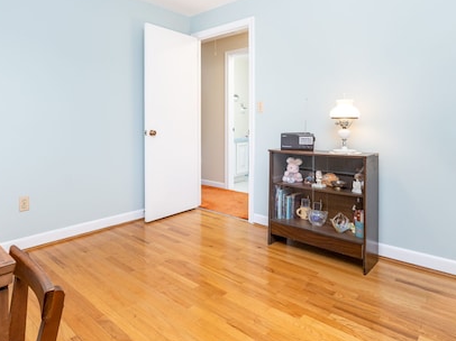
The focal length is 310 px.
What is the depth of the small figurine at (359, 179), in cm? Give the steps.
Opposite edges: (361, 167), (359, 193)
True size ~ 19.7 cm
Apparent size = sqrt((361 - 359)**2 + (193 - 167)**2) = 26 px
Distance from the camera = focal length * true size / apparent size = 310 * 19.7 / 26 = 234.9 cm
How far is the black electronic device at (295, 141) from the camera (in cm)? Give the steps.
Opposite edges: (280, 140), (315, 142)
True size ~ 28.7 cm
Apparent size = sqrt((315 - 280)**2 + (142 - 140)**2) = 35 px
Distance from the camera = focal length * true size / apparent size = 310 * 28.7 / 35 = 254.2 cm
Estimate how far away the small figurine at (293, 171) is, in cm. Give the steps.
Opposite edges: (292, 157), (292, 183)
True size ~ 22.6 cm
Apparent size = 183 - 157 = 26 px
Distance from the camera = focal length * true size / apparent size = 310 * 22.6 / 26 = 269.5 cm
